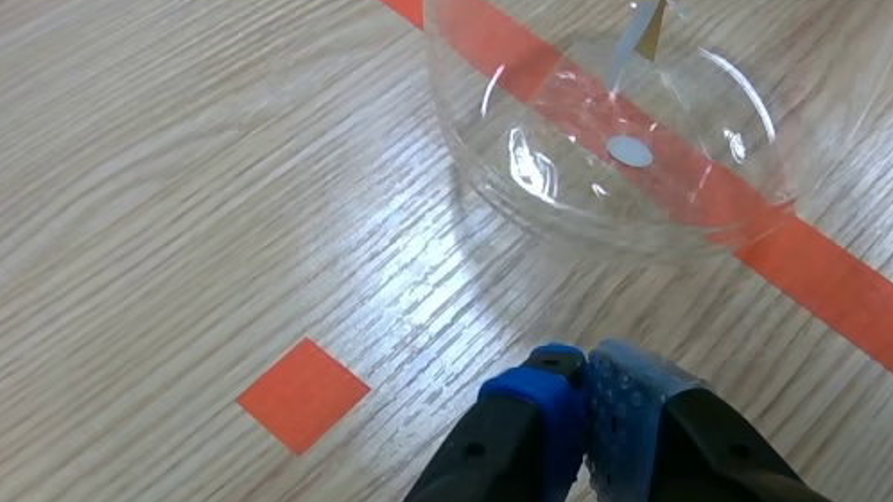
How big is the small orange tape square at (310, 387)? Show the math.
Actual size ≈ 1.9 cm
Edges: (269, 429), (336, 361)
Size in the image = √((336 − 269)² + (429 − 361)²) = 95 px
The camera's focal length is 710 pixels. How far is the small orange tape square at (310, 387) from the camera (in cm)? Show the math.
Depth = focal length × actual size / size in the image = 710 × 1.9 / 95 = 14.2 cm
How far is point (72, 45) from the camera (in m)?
0.19
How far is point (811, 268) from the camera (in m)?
0.16
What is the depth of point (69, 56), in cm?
19.1
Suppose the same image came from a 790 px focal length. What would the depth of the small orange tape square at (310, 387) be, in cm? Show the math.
Depth = focal length × actual size / size in the image = 790 × 1.9 / 95 = 15.8 cm
